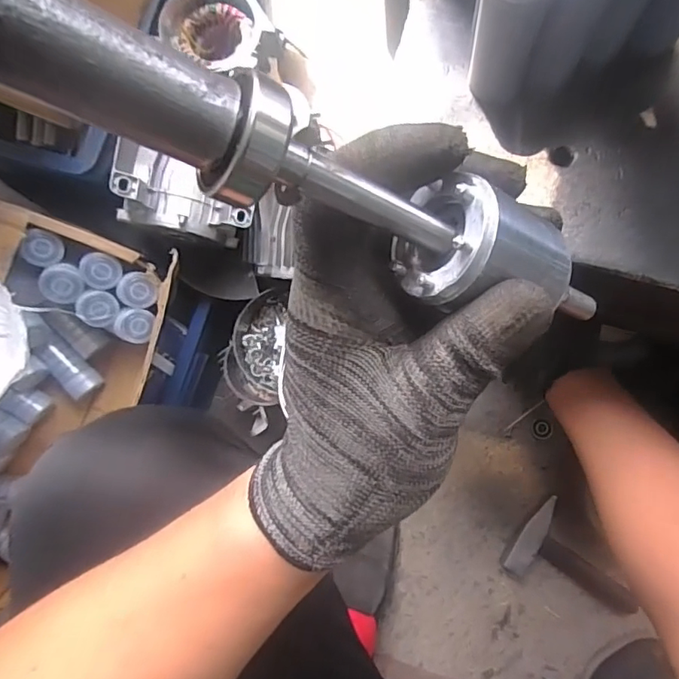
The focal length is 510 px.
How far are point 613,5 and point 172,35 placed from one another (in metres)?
0.437

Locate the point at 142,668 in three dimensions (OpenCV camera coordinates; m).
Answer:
(-0.076, 0.133, 0.218)

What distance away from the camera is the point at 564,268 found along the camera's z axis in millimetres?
175

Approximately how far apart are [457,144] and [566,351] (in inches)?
23.28

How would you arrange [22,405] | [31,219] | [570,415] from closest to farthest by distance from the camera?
[570,415], [31,219], [22,405]

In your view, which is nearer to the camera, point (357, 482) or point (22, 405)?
point (357, 482)

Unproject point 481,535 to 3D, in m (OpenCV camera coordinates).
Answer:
(0.207, 0.282, 0.692)

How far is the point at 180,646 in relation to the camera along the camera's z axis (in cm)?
21.5

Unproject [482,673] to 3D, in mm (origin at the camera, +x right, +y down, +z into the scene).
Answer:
(203, 466, 667)

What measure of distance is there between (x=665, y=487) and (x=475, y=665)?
20.10 inches

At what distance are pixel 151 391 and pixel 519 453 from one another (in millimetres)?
488

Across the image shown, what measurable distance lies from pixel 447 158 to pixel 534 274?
0.050 m

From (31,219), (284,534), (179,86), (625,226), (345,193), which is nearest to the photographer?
(179,86)

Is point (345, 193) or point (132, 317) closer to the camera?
point (345, 193)

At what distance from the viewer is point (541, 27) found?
25.9cm

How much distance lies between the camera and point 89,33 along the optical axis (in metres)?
0.105

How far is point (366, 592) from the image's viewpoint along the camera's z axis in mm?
639

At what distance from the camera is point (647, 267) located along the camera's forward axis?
28.2 cm

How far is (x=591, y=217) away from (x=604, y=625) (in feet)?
2.082

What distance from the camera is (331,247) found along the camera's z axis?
0.161 meters

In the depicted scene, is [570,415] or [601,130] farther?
[570,415]

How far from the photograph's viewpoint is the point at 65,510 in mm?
299

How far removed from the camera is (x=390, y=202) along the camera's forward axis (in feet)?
0.500
